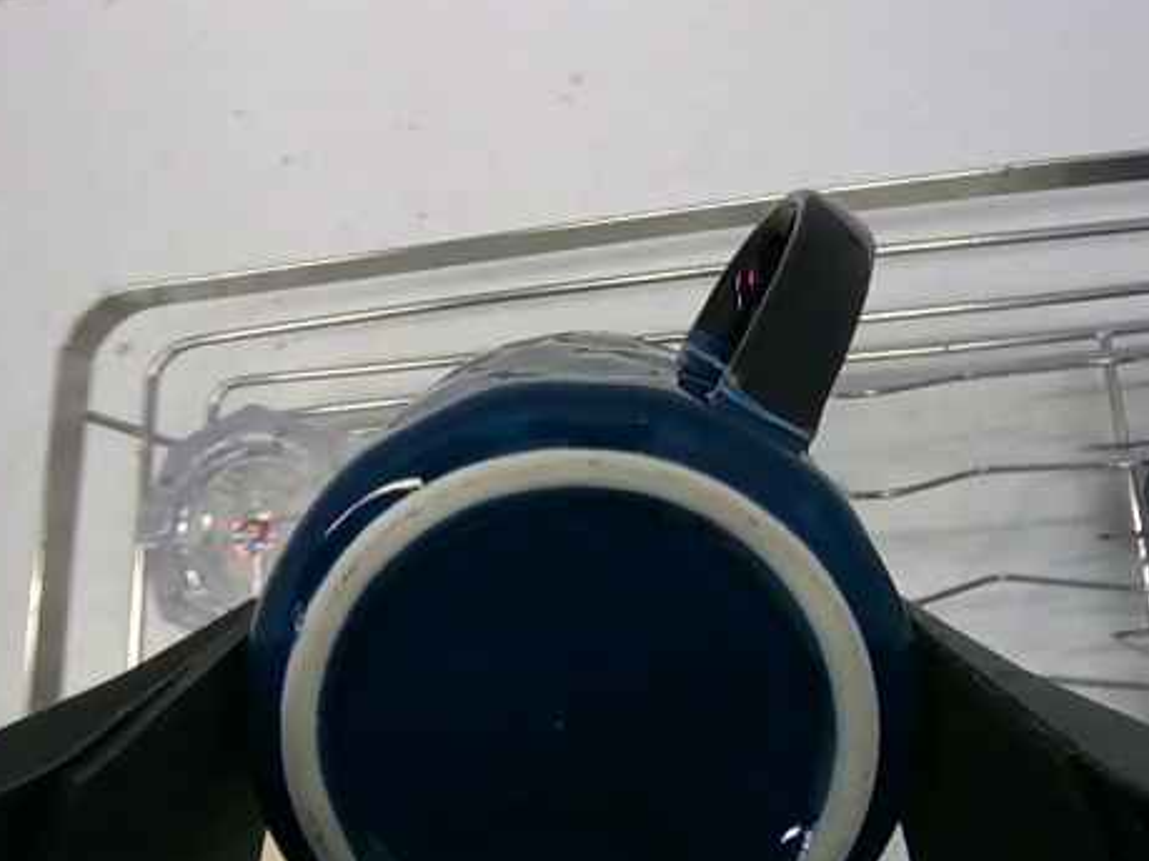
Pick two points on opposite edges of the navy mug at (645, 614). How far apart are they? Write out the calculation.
True size ≈ 7.3 cm
Edge pixels: (248, 658), (895, 587)
Apparent size = √((895 - 248)² + (658 - 587)²) = 651 px
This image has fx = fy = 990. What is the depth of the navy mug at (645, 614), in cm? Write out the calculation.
Depth = focal length · true size / apparent size = 990 · 7.3 / 651 = 11.1 cm
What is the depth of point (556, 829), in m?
0.109
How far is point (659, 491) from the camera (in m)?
0.102
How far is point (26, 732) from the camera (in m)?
0.093
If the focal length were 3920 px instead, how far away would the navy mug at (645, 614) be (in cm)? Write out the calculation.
Depth = focal length · true size / apparent size = 3920 · 7.3 / 651 = 44.0 cm
